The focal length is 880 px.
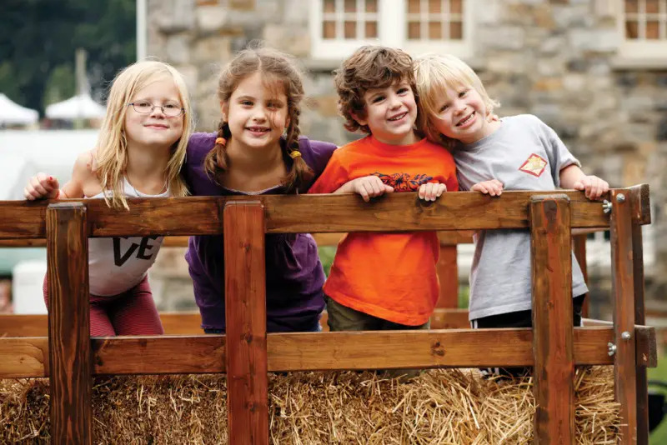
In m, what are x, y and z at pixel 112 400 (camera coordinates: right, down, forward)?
(-0.69, 0.55, 2.72)

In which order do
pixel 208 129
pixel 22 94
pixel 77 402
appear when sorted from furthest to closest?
pixel 22 94, pixel 208 129, pixel 77 402

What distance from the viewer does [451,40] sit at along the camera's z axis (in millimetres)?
8727

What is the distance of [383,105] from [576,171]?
73 centimetres

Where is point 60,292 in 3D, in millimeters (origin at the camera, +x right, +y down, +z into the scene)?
(-801, 204, 2576)

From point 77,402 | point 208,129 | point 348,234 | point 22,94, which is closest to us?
point 77,402

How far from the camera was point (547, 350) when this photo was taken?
105 inches

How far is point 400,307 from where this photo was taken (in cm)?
296

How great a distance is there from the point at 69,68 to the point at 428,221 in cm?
2830

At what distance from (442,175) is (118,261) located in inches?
46.6

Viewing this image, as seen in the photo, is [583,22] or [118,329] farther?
[583,22]

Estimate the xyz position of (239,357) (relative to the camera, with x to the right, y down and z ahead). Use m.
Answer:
(-0.28, 0.40, 2.60)

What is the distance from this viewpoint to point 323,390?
277 centimetres

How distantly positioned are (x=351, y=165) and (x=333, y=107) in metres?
5.38

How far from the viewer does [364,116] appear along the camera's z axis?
10.3 feet

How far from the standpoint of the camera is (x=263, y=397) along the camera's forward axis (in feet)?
8.51

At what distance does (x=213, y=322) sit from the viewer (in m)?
3.34

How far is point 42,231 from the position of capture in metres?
2.63

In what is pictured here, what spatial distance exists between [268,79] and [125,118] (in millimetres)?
543

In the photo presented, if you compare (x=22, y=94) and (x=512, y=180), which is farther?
(x=22, y=94)

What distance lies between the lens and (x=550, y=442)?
8.79 feet

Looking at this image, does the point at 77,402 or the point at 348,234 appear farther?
the point at 348,234

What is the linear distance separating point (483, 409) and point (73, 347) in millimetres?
1278
